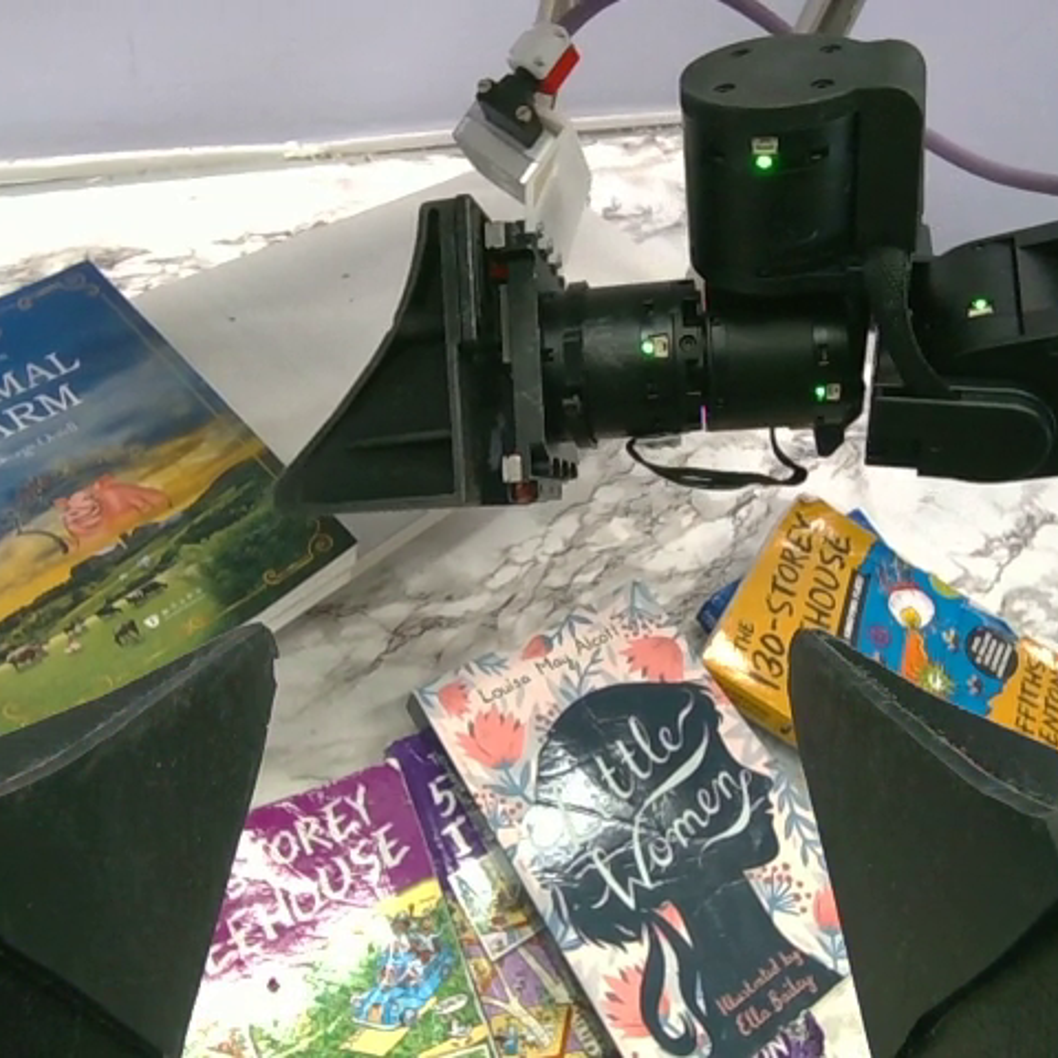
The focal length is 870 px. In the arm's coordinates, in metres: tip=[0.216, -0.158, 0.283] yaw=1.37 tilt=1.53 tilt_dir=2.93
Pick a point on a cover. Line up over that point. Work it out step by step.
Cover: at (69, 519)
Where the gripper would land: (401, 959)
Gap right in the picture ≈ -0.157 m
Gap up in the picture ≈ 0.143 m
Picture right, in the arm's axes = (cos(yaw), sin(yaw)) = (cos(1.37), sin(1.37)) = (0.199, 0.980)
Picture up, in the arm's axes = (-sin(yaw), cos(yaw)) = (-0.980, 0.199)
Move = gap right × picture right + gap up × picture up = -0.157 × (0.199, 0.980) + 0.143 × (-0.980, 0.199) = (-0.171, -0.125) m
Target = tip + move = (0.216, -0.158) + (-0.171, -0.125) = (0.045, -0.283) m
Length of the move = √((-0.171)² + (-0.125)²) = 0.212 m
Lined up to begin with (within 0.02 m)? 0.212 ≥ 0.02, so no
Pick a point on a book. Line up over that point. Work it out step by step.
Book: at (657, 836)
Where the gripper would land: (401, 959)
Gap right in the picture ≈ 0.102 m
Gap up in the picture ≈ 0.051 m
Picture right, in the arm's axes = (cos(yaw), sin(yaw)) = (cos(1.37), sin(1.37)) = (0.199, 0.980)
Picture up, in the arm's axes = (-sin(yaw), cos(yaw)) = (-0.980, 0.199)
Move = gap right × picture right + gap up × picture up = 0.102 × (0.199, 0.980) + 0.051 × (-0.980, 0.199) = (-0.030, 0.110) m
Target = tip + move = (0.216, -0.158) + (-0.030, 0.110) = (0.186, -0.048) m
Length of the move = √((-0.030)² + 0.110²) = 0.114 m
Lined up to begin with (within 0.02 m)? 0.114 ≥ 0.02, so no
